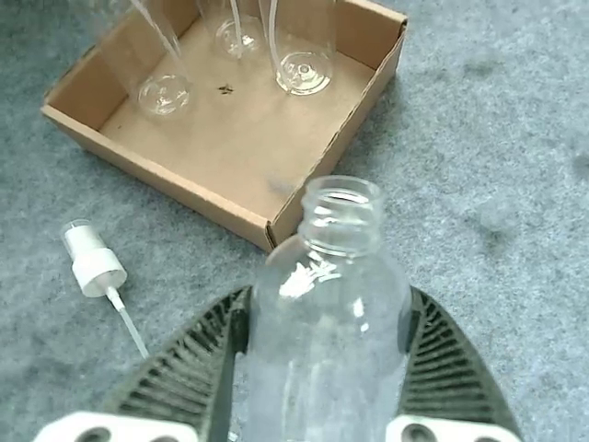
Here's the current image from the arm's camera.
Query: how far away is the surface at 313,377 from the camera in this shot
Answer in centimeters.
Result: 10.7 cm
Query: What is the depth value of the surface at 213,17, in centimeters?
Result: 28.3 cm
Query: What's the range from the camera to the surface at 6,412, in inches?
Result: 8.2 in
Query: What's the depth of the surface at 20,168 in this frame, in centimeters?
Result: 26.5 cm
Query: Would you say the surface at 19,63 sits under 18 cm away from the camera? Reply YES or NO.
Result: NO
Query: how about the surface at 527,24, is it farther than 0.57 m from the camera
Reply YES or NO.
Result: NO
